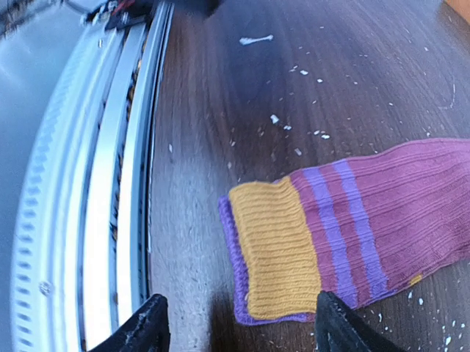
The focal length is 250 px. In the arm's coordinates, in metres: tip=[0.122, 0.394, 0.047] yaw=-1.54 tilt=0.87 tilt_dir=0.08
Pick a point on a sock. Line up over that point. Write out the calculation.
Sock: pixel (355, 227)
Spot straight below the gripper: (245, 304)
Gap right in the picture ≈ 0.062 m
Gap up in the picture ≈ 0.037 m
Picture right, in the arm's axes = (cos(yaw), sin(yaw)) = (cos(-1.54), sin(-1.54)) = (0.031, -1.000)
Picture up, in the arm's axes = (-sin(yaw), cos(yaw)) = (1.000, 0.031)
Move = gap right * picture right + gap up * picture up = 0.062 * (0.031, -1.000) + 0.037 * (1.000, 0.031) = (0.039, -0.061) m
Target = tip + move = (0.122, 0.394) + (0.039, -0.061) = (0.161, 0.333) m
Length of the move = sqrt(0.039^2 + (-0.061)^2) = 0.072 m
Lined up before moving (within 0.02 m)? 0.072 >= 0.02, so no
